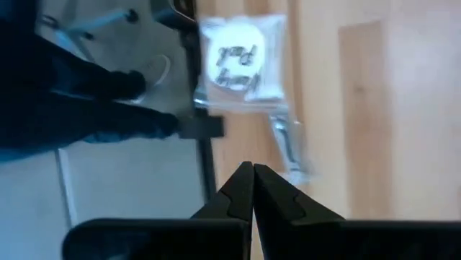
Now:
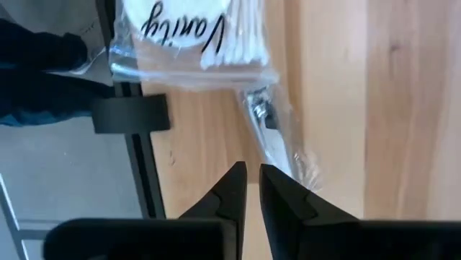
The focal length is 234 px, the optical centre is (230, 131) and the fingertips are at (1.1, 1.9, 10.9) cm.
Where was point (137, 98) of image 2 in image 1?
[205, 118]
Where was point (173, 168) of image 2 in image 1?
[224, 161]
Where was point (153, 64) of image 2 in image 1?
[218, 99]
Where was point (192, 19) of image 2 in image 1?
[241, 76]
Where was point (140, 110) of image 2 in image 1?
[206, 124]
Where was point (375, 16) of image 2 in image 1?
[344, 70]
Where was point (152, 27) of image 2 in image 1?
[220, 80]
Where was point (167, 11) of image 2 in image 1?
[228, 72]
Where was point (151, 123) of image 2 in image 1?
[212, 132]
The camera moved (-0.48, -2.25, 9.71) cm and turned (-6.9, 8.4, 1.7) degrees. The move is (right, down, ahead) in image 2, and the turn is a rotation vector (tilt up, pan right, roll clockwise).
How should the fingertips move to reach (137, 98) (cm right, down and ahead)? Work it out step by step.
Same point in image 1: (205, 118)
Lens distortion: small
Without the rotation = (205, 118) rotated by (6.9, -8.4, -1.7) degrees = (168, 90)
Shift in x = 168 - 137 = 31 px
Pixels from centre = 168 - 230 = -62 px
Depth = (focal length · move right - pixels from centre · move ahead) / shift = (234 · (-0.48) - (-62) · 9.71) / 31 = (-112.32 - (-602.02)) / 31 = 489.7 / 31 = 15.8 cm
Right of the camera = (x - centre x) · depth / focal length = (137 - 230) · 15.8 / 234 = -6.3 cm
Down from the camera = (y - centre y) · depth / focal length = (98 - 131) · 15.8 / 234 = -2.2 cm
From the fingertips = (right, down, depth) - fingertips = (-6.3, -2.2, 15.8) - (1.1, 1.9, 10.9) = (-7.4, -4.1, 4.9) cm
Between the fingers? no
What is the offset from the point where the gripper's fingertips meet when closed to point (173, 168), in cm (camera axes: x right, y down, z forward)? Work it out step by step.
Same point in image 1: (224, 161)
Lens distortion: small
Without the rotation = (224, 161) rotated by (6.9, -8.4, -1.7) degrees = (190, 134)
Shift in y = 134 - 168 = -34 px
Pixels from centre = 134 - 131 = 3 px
Depth = (focal length · move down - pixels from centre · move ahead) / shift = (234 · (-2.25) - 3 · 9.71) / (-34) = (-526.5 - 29.13) / (-34) = -555.63 / (-34) = 16.3 cm
Right of the camera = (x - centre x) · depth / focal length = (173 - 230) · 16.3 / 234 = -4.0 cm
Down from the camera = (y - centre y) · depth / focal length = (168 - 131) · 16.3 / 234 = 2.6 cm
From the fingertips = (right, down, depth) - fingertips = (-4.0, 2.6, 16.3) - (1.1, 1.9, 10.9) = (-5.1, 0.7, 5.4) cm
Between the fingers? no
